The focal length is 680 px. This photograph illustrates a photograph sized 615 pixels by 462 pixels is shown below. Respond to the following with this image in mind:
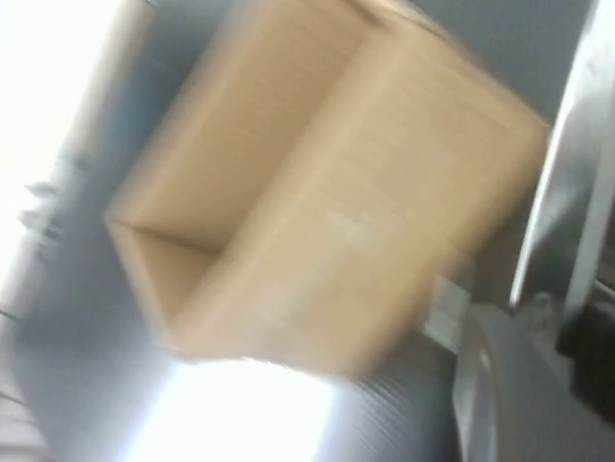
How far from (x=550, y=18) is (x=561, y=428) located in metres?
0.45

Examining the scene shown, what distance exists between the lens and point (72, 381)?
0.72 meters

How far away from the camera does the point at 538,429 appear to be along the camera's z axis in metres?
0.08

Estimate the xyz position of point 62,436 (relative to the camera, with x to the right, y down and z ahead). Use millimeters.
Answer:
(-254, 213, 707)

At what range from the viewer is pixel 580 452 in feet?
0.23

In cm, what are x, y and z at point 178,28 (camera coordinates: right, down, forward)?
(-14.1, -22.1, 74.4)

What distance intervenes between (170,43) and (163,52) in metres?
0.01

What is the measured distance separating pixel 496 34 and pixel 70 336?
52.8 cm

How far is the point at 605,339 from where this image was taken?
0.10m

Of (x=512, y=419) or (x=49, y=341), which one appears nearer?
(x=512, y=419)

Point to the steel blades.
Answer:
(598, 116)

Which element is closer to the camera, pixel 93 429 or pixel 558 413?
pixel 558 413

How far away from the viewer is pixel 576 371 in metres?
0.11

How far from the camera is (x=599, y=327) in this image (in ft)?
0.35

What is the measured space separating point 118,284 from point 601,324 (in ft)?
2.13

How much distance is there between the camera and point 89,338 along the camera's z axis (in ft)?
2.35

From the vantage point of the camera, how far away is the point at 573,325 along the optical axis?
0.11 meters

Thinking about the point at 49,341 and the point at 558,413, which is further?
the point at 49,341
